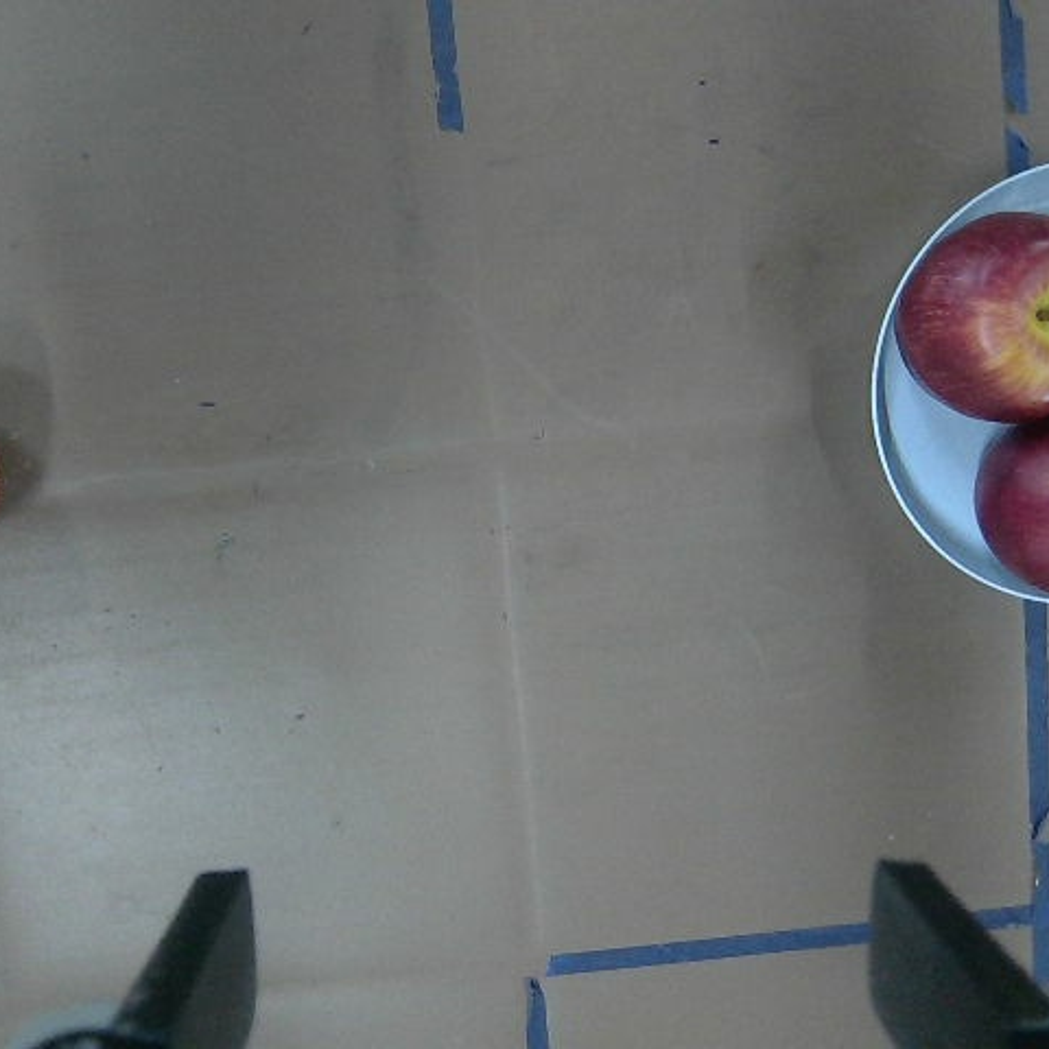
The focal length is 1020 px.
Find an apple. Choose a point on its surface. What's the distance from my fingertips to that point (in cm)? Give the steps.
Where the fingertips would meet: pixel (556, 893), depth ≈ 16.0 cm
Apple: pixel (1012, 315), depth ≈ 36.4 cm
Forward = object depth - fingertip depth = 36.4 - 16.0 = 20.4 cm
Right of the fingertips ≈ 18.0 cm
Down from the fingertips ≈ -13.4 cm
Distance = √(forward² + right² + down²) = √(20.4² + 18.0² + (-13.4)²) = 30.3 cm
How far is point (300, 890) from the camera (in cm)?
46.2
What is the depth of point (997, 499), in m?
0.406
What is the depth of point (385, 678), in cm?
45.0
